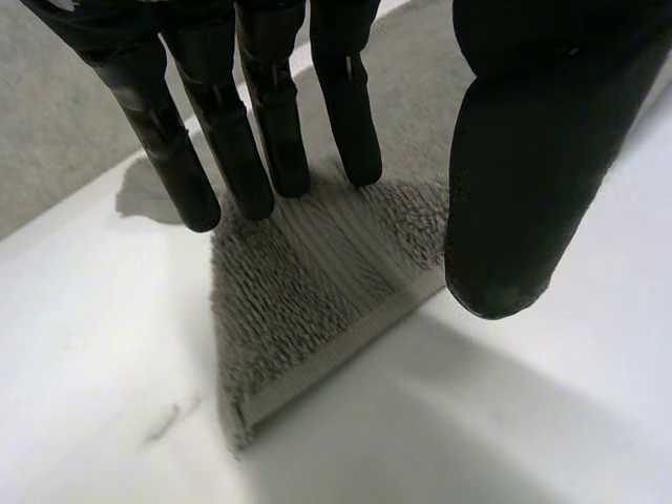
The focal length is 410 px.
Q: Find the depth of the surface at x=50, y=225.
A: 51.7 centimeters
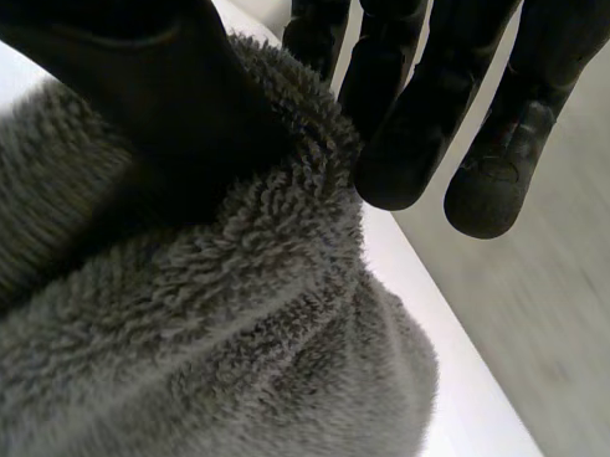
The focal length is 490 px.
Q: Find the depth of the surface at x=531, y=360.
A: 60.9 centimeters
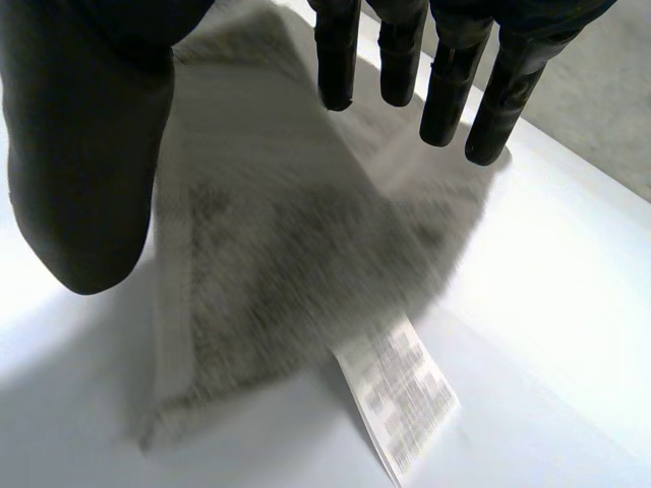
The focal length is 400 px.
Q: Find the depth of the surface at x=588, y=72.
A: 55.8 centimeters
